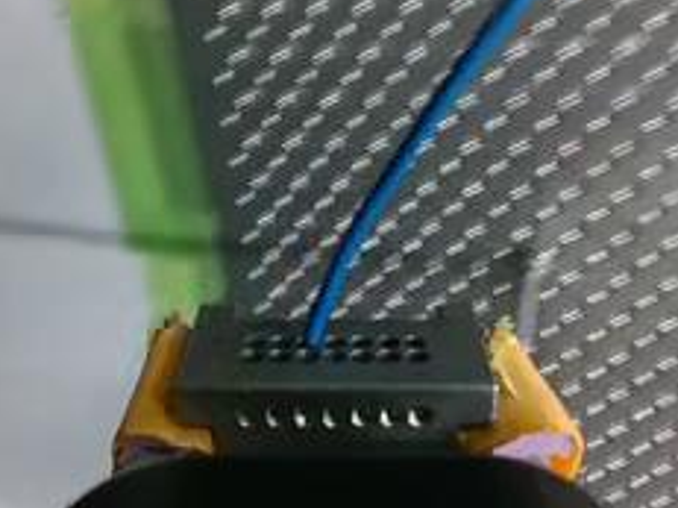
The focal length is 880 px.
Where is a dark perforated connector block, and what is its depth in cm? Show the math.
Pixel: (383, 392)
Edges: (177, 378), (491, 378)
Size in the image = 491 − 177 = 314 px
Actual size ≈ 4.4 cm
Distance = focal length × actual size ÷ size in the image = 880 × 4.4 ÷ 314 = 12.3 cm
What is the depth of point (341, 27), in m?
0.366
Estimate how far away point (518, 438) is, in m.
0.121
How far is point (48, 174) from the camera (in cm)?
45.1
